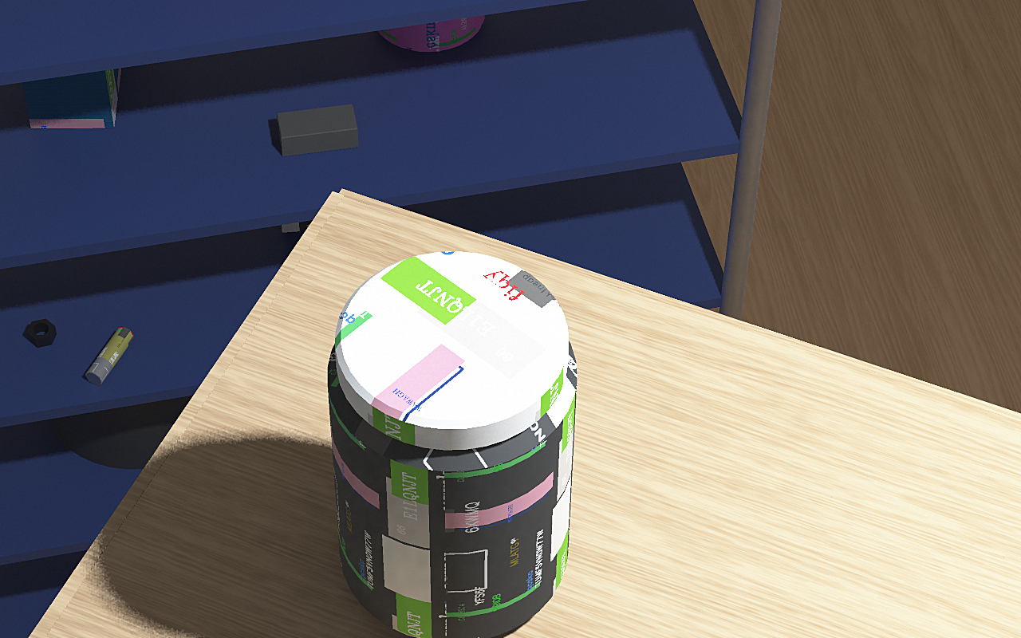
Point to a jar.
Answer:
(452, 444)

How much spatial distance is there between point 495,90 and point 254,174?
7.72 inches

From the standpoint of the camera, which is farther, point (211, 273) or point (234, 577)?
point (211, 273)

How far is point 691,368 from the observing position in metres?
0.961

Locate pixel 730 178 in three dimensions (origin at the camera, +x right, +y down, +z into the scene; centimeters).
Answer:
(22.7, -14.5, 249.5)

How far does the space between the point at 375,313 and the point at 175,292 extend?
1120mm

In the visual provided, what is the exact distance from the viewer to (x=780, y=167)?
2.506 metres

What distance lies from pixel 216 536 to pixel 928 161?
1718 millimetres

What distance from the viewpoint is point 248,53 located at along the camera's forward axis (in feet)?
6.027

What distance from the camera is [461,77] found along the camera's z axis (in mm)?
1822

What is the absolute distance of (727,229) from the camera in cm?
244.8

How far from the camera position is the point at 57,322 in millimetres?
1885

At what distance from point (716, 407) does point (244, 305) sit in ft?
3.266

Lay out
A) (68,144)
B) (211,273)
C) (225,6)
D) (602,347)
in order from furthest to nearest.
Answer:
(211,273)
(68,144)
(225,6)
(602,347)

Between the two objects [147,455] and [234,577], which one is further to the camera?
[147,455]

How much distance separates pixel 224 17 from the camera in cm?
160.7

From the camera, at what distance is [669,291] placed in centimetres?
191.4

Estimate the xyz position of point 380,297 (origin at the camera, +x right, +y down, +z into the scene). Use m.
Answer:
(-0.044, -0.007, 0.814)
